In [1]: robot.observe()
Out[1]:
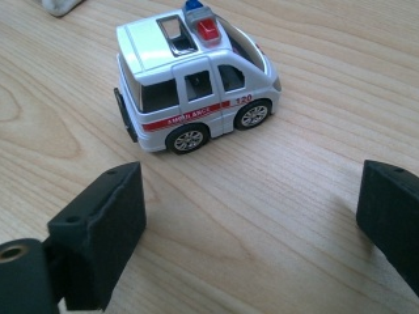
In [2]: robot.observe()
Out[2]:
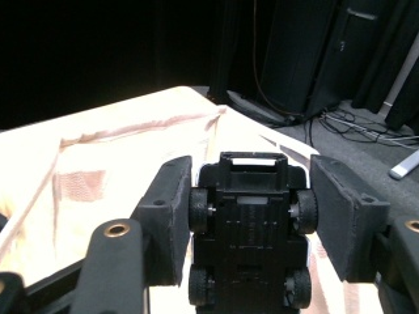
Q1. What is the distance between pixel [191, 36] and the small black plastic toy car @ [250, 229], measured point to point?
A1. Around 1345 millimetres.

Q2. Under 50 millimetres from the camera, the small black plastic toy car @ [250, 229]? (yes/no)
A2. no

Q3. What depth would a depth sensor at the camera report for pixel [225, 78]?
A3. About 1543 millimetres from the camera.

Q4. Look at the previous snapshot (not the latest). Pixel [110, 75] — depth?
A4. Around 145 millimetres.

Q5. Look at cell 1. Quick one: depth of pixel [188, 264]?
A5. About 99 millimetres.

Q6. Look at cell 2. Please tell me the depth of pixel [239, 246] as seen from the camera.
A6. Estimated at 93 millimetres.

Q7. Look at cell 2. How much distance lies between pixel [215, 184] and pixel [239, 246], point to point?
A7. Just about 22 millimetres.

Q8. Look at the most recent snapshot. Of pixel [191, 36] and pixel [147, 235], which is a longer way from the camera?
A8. Pixel [191, 36] is deeper.

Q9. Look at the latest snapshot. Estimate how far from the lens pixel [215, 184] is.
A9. 98 millimetres from the camera.

